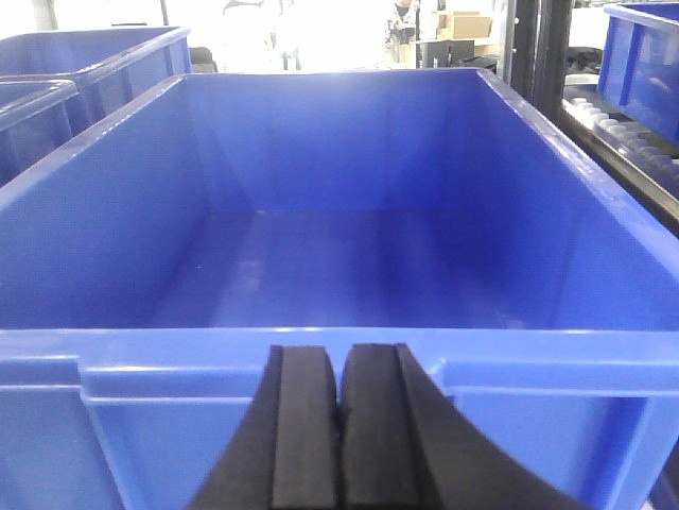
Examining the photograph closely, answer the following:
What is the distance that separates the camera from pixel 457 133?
60.8cm

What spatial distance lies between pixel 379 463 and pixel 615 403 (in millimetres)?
155

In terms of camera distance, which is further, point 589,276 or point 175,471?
point 589,276

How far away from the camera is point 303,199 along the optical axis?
0.649m

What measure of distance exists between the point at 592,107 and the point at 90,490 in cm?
108.9

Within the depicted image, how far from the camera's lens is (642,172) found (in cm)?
72.3

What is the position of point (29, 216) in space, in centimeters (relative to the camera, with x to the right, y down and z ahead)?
(-18.2, -1.3, 31.2)

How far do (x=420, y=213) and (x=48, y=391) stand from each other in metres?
0.498

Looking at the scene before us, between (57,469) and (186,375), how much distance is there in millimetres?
89

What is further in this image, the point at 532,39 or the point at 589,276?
the point at 532,39

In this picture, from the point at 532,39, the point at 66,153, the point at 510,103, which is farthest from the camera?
the point at 532,39

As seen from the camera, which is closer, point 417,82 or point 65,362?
point 65,362

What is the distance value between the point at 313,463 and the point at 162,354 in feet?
0.404

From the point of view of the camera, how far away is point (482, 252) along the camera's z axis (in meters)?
0.529

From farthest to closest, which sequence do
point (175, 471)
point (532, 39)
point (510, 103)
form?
point (532, 39) > point (510, 103) > point (175, 471)

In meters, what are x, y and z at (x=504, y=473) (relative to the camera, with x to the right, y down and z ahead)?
(0.022, 0.031, 0.071)

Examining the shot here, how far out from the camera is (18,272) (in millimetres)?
298

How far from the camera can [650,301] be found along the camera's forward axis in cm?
23.4

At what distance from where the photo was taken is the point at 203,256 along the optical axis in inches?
22.02

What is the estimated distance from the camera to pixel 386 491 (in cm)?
7.1

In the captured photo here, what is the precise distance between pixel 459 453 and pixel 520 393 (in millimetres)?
120

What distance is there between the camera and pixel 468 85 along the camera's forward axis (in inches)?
23.08

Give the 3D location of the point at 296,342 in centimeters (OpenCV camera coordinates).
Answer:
(-1.5, 3.8, 19.0)
